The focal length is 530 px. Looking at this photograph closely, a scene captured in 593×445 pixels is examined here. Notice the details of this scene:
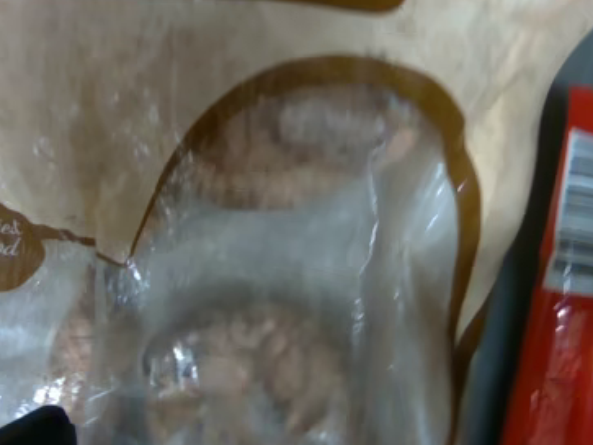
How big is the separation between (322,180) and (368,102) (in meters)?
0.02

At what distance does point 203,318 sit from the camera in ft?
0.38

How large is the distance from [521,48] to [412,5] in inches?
1.02

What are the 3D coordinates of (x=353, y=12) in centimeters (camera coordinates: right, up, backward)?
(1.3, 4.5, -11.5)

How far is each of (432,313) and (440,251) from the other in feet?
0.04

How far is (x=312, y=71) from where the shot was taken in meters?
0.12

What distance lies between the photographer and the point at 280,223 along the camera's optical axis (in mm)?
117

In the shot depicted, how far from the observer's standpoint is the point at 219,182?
11.8 cm

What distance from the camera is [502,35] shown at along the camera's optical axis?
0.375 feet

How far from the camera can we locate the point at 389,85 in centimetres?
11.5

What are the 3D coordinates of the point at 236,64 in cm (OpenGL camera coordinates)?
(-1.3, 3.4, -11.8)

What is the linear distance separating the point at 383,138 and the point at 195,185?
4.2 cm

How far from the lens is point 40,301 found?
12.1 centimetres

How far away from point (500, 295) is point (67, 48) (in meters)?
0.11

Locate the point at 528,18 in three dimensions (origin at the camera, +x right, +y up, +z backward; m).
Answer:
(0.051, 0.045, -0.114)

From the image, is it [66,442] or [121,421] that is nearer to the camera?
[66,442]

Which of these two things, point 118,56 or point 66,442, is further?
point 118,56

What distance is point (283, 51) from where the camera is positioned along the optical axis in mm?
117

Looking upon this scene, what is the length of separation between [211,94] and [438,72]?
4.9 centimetres

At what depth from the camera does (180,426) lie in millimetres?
115
